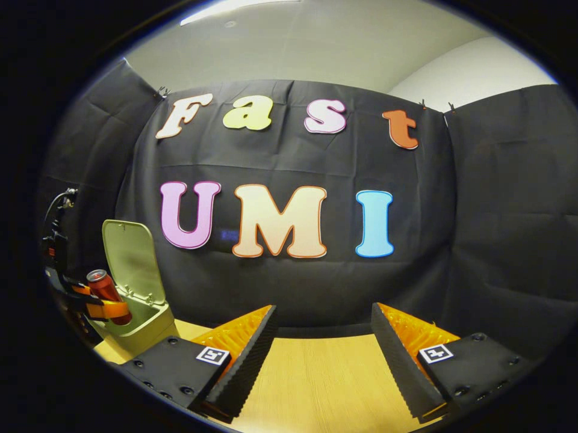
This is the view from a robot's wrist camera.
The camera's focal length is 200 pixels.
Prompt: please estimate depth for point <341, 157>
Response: 74.6 centimetres.

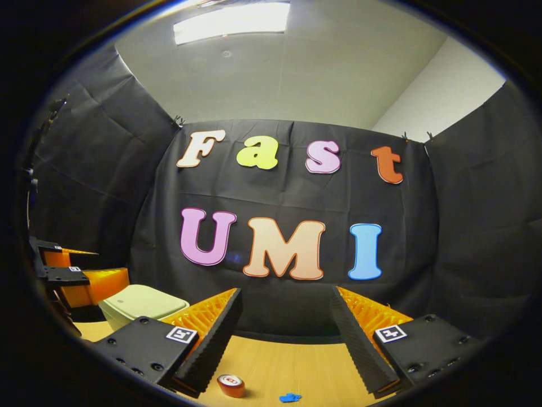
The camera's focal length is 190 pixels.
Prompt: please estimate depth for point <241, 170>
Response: 100.9 centimetres.

